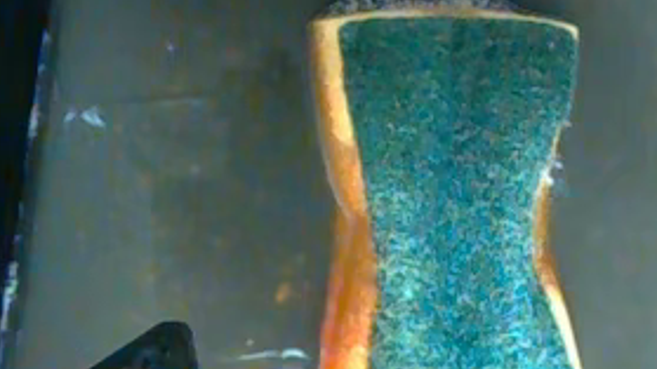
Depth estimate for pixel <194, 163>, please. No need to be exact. The camera sees pixel <194, 163> at a depth of 7 inches.
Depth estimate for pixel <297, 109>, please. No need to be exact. The camera sees pixel <297, 109> at a depth of 7 inches.
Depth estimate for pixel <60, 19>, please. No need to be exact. The camera sees pixel <60, 19> at a depth of 7 inches.
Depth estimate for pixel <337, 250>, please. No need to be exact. The camera sees pixel <337, 250> at a depth of 7 inches.
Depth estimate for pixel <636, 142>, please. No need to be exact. The camera sees pixel <636, 142> at a depth of 7 inches.
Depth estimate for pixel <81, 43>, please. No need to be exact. The camera sees pixel <81, 43> at a depth of 7 inches.
